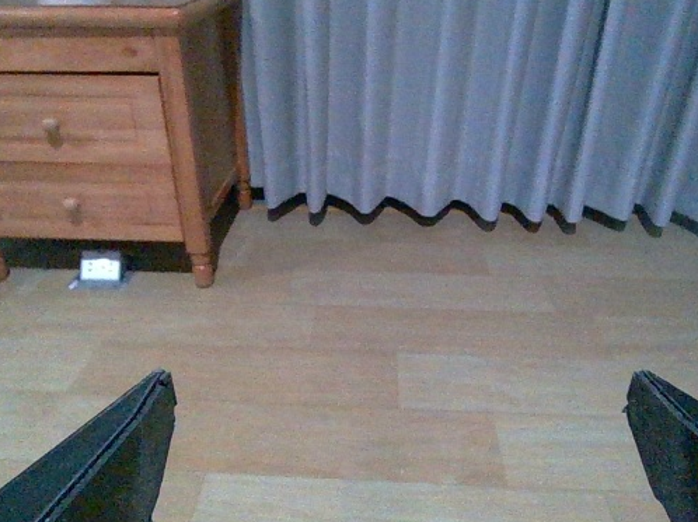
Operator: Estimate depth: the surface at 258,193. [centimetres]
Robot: 145.8 cm
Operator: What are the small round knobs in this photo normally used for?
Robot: Pulling drawers open
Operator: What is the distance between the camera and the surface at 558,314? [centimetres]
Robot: 103.4 cm
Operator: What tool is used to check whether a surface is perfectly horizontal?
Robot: A spirit level
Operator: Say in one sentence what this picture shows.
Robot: The picture shows part of a room with a wooden chest of drawers, grey-blue curtains and a mostly bare floor, seen between two dark gripper fingers.
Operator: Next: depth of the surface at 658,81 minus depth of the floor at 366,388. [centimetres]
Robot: 21.8 cm
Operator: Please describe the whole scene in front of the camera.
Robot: A wooden chest of drawers stands at the left on a light brown floor, with a small white item on the floor beneath it. Long grey-blue curtains hang across the back, almost reaching the floor. Two dark gripper fingers show at the lower left and right edges, with bare floor between them.
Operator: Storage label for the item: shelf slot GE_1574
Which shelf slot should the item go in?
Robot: GE_1574
